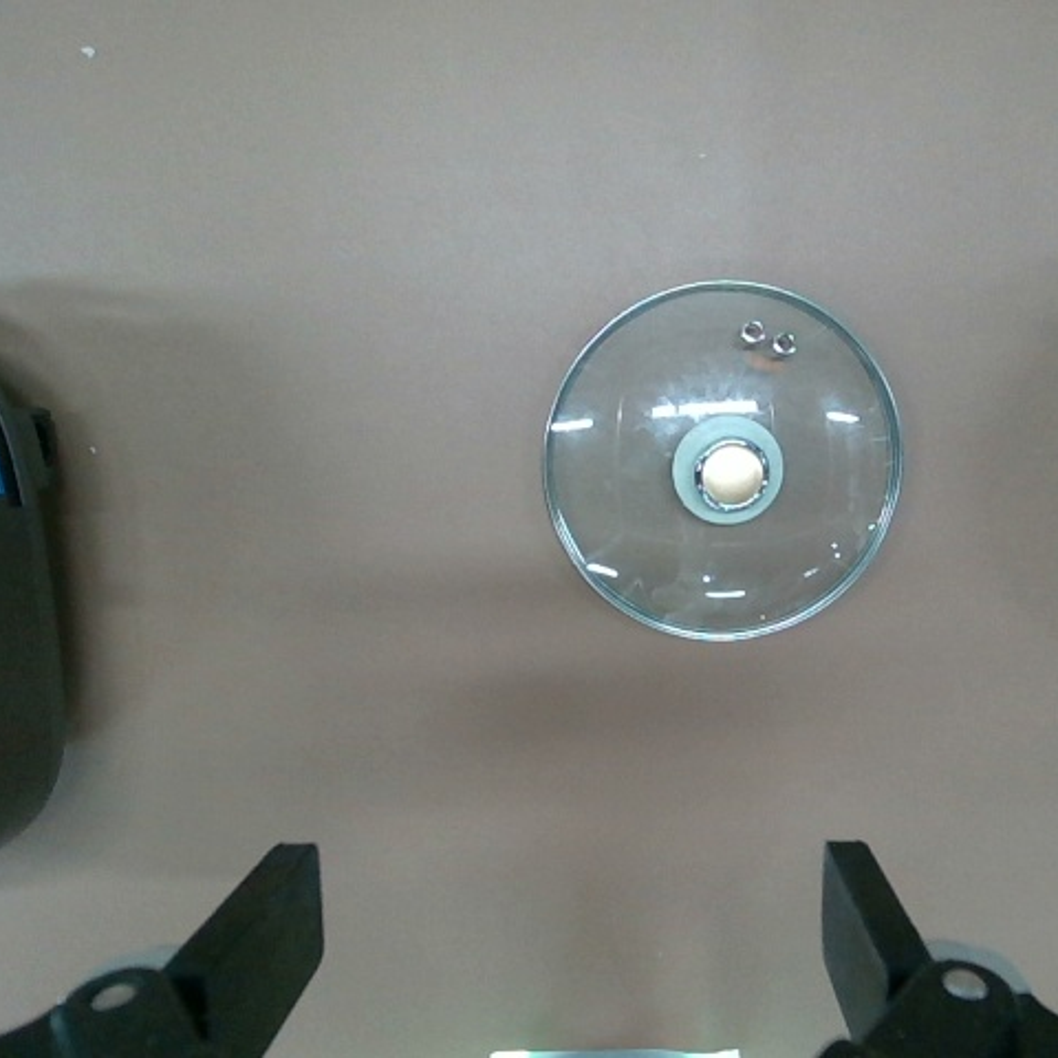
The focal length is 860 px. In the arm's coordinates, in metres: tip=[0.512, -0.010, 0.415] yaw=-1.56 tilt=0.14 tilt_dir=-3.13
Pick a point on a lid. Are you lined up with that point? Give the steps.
Lid: pixel (724, 459)
Spot straight below the gripper: (612, 492)
Error right in the picture ≈ 0.071 m
Error up in the picture ≈ 0.025 m
Picture right, in the arm's axes = (cos(yaw), sin(yaw)) = (cos(-1.56), sin(-1.56)) = (0.011, -1.000)
Picture up, in the arm's axes = (-sin(yaw), cos(yaw)) = (1.000, 0.011)
Move = error right × picture right + error up × picture up = 0.071 × (0.011, -1.000) + 0.025 × (1.000, 0.011) = (0.026, -0.071) m
Goal = tip + move = (0.512, -0.010) + (0.026, -0.071) = (0.538, -0.081) m
Distance to move = √(0.026² + (-0.071)²) = 0.076 m
Lined up (within 0.02 m)? 0.076 ≥ 0.02, so no
